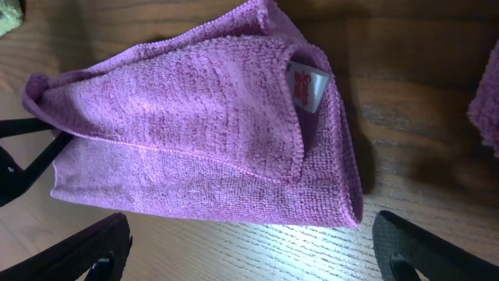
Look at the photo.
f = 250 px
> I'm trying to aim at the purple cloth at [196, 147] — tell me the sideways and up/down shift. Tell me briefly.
Move the gripper 3.0 centimeters to the left and 0.5 centimeters up.
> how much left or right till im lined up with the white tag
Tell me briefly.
I'd say 2.5 centimeters to the right.
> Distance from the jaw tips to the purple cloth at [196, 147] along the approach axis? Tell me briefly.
The purple cloth at [196, 147]: 6.1 centimeters.
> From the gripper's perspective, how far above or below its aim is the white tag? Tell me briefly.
Around 5.0 centimeters up, I think.
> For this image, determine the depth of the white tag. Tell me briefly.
That's 10.4 centimeters.
